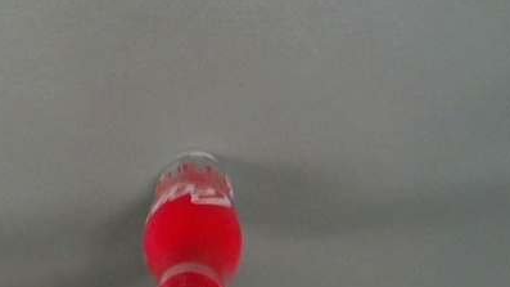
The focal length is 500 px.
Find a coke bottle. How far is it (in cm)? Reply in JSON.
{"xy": [193, 240], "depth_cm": 21.3}
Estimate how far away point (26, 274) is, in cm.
36.9
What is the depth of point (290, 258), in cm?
36.2
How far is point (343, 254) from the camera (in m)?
0.361
